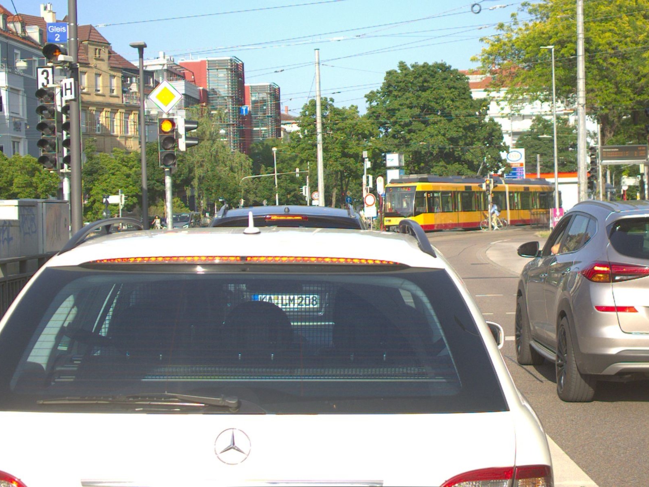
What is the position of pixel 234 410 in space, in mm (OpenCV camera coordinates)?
(-213, 393, 3289)

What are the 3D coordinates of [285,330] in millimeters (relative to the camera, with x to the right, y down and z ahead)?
(-101, 222, 3591)

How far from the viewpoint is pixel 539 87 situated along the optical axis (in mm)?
68906

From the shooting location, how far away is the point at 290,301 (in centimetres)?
346

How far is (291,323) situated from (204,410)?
314 millimetres

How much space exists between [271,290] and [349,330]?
237mm

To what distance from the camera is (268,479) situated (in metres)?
3.28

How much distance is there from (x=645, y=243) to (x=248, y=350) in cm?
753

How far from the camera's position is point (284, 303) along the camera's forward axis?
3667 mm

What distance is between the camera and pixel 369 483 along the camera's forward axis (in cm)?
334

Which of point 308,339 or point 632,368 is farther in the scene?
point 632,368

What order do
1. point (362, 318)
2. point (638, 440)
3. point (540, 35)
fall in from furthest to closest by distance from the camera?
point (540, 35) → point (638, 440) → point (362, 318)

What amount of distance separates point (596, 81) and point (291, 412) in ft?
212

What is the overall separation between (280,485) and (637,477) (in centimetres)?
541

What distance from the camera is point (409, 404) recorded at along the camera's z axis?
3318 mm

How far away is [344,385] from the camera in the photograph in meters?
3.92

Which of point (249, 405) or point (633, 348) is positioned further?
point (633, 348)

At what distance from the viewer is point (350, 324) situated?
143 inches

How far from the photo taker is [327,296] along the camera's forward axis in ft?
11.6

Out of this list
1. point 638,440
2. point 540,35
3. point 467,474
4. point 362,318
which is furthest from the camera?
point 540,35

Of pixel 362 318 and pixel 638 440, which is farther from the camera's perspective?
pixel 638 440

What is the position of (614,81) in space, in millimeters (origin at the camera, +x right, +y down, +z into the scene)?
(14247, -7885, 68068)

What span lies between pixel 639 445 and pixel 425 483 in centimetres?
650
